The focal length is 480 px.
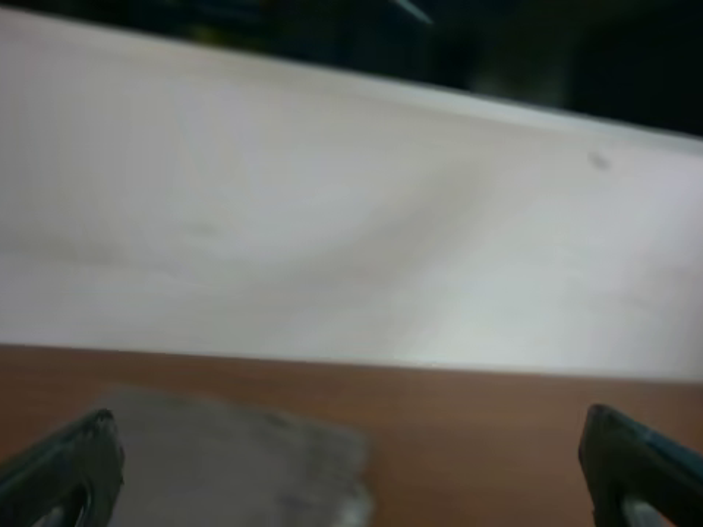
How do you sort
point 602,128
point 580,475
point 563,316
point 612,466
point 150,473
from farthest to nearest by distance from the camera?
point 563,316
point 602,128
point 580,475
point 150,473
point 612,466

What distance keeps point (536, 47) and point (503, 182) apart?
21.3cm

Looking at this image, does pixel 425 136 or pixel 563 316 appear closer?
pixel 425 136

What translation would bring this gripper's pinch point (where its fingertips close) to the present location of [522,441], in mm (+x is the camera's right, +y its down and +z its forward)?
(197, 171, 447)

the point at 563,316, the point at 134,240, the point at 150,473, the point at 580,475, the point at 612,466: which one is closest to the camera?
the point at 612,466

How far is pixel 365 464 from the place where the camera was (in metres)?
0.461

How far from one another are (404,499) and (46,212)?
49.7 cm

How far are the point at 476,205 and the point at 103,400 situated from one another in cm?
51.1

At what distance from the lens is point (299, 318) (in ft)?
2.111

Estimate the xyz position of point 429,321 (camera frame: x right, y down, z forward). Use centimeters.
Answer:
(11.3, 8.3, 68.8)

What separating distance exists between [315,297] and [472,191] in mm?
257

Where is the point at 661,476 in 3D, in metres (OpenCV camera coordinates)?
(0.047, 0.032, 0.071)

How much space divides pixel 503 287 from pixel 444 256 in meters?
0.109

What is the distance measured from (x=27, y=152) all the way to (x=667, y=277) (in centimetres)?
90.8

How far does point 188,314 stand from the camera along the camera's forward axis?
61.0cm

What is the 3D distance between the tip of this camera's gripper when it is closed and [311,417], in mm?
453

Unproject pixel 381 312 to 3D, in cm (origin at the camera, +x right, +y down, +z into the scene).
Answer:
(4.2, 6.9, 66.7)

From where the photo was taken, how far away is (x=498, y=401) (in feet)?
2.044

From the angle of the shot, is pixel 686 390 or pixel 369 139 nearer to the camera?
pixel 369 139

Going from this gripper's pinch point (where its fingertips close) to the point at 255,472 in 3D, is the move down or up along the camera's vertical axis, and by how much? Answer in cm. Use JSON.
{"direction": "down", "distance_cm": 15.5}

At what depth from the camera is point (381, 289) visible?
2.157ft

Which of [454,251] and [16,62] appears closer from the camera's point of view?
[16,62]

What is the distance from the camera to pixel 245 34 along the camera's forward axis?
2.010ft

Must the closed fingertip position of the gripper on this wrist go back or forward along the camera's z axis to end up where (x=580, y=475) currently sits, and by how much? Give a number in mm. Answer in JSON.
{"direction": "forward", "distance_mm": 400}

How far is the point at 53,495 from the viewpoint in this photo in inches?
2.91

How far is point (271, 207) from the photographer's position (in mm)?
596

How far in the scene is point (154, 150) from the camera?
0.551 metres
